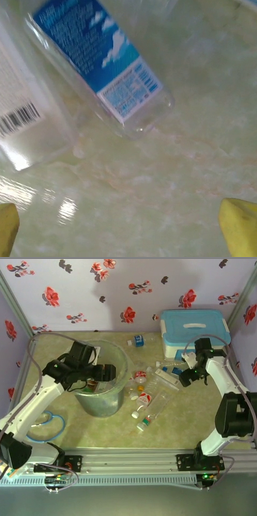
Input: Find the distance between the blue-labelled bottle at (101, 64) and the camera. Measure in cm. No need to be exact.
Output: 14 cm
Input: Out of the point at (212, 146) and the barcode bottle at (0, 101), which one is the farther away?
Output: the point at (212, 146)
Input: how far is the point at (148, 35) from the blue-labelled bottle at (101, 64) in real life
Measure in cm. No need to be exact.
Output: 8 cm
